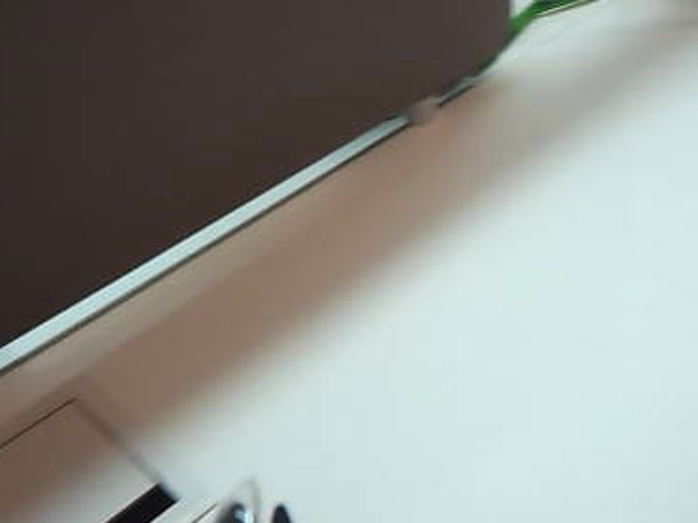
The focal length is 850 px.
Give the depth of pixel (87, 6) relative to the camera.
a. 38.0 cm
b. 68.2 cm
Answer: a
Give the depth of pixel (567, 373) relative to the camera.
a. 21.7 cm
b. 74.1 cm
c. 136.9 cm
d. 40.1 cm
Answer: d
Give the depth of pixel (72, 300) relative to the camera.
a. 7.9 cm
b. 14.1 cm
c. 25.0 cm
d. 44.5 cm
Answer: d
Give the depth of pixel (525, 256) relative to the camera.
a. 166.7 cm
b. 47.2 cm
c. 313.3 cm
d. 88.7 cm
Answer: b
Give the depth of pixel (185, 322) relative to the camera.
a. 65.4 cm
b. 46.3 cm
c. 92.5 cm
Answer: b
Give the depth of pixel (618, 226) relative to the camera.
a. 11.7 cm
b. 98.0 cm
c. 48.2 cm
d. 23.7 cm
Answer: c
